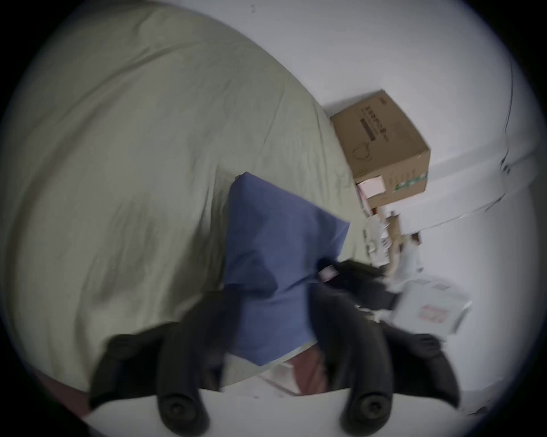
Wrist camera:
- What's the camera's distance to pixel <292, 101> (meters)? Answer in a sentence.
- Pixel <292, 101> has a depth from the camera of 0.443 m.
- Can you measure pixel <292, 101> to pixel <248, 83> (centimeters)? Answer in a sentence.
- Between pixel <292, 101> and pixel <248, 83>, the distance is 22.8 cm.
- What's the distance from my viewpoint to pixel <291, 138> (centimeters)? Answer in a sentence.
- In this image, the depth of pixel <291, 138> is roughly 32.7 cm.
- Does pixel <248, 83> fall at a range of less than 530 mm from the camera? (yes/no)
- Yes.
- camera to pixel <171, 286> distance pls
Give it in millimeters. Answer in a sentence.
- From the lens, pixel <171, 286> is about 102 mm away.
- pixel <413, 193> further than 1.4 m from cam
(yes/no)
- No.
